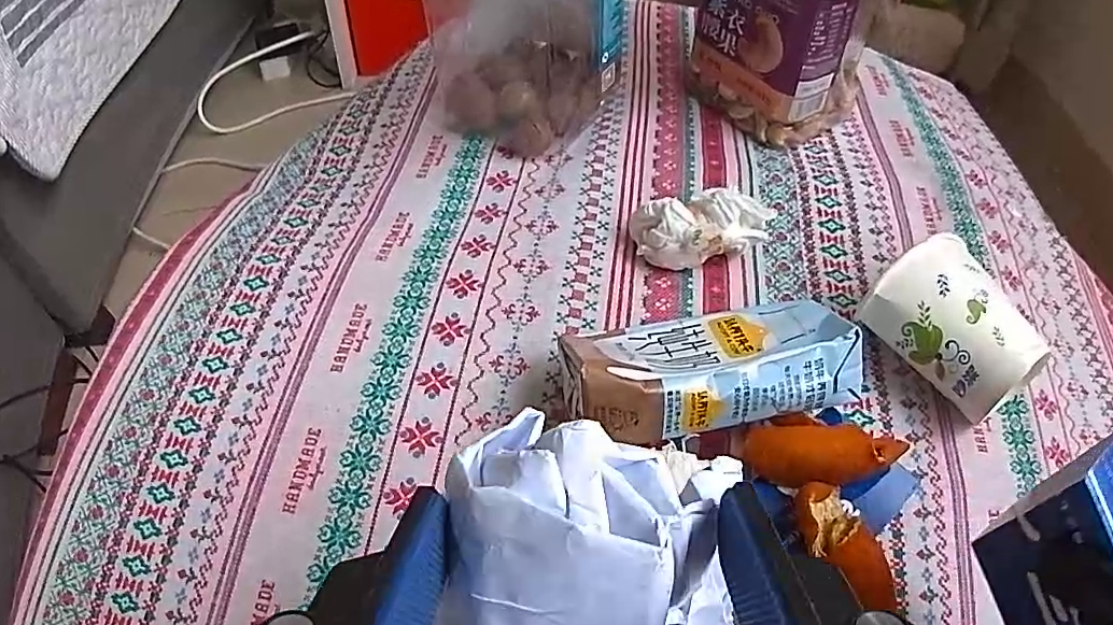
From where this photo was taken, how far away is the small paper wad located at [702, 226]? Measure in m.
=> 0.316 m.
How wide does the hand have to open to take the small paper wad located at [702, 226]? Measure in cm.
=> 3.4 cm.
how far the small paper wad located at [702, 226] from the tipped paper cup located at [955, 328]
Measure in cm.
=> 13.1 cm.
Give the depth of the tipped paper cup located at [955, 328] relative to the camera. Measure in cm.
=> 26.7 cm.
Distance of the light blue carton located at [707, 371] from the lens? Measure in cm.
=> 24.8 cm.
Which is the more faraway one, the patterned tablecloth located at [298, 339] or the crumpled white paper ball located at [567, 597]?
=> The patterned tablecloth.
